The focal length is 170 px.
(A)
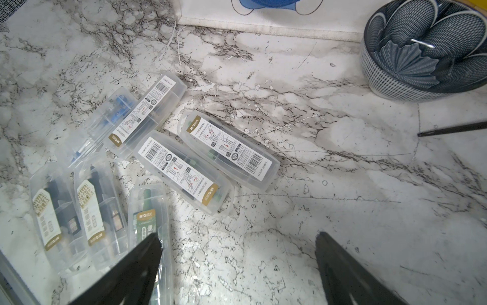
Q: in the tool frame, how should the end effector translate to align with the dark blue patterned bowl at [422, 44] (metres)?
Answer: Right 0.216 m / up 0.099 m.
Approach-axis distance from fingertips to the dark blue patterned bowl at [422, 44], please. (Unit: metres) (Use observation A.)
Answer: 0.170 m.
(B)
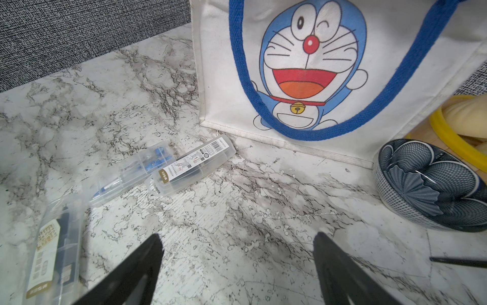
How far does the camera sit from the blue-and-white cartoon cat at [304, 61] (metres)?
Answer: 0.195 m.
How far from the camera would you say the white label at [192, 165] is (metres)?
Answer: 0.257 m.
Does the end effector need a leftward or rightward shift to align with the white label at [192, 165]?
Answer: Left.
